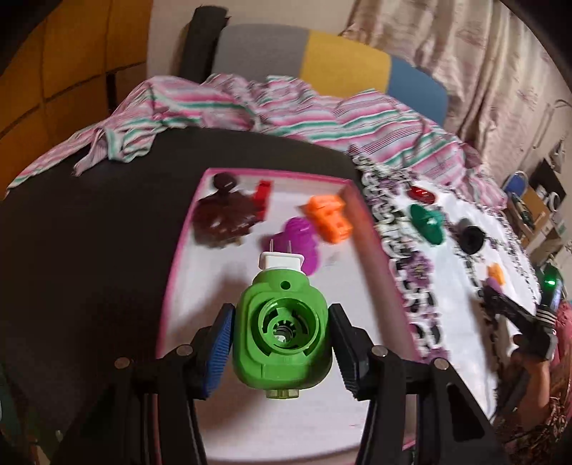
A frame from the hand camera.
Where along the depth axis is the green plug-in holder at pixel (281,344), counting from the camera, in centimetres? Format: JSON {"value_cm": 9.6}
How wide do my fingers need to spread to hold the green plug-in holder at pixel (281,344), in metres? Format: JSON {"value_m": 0.045}
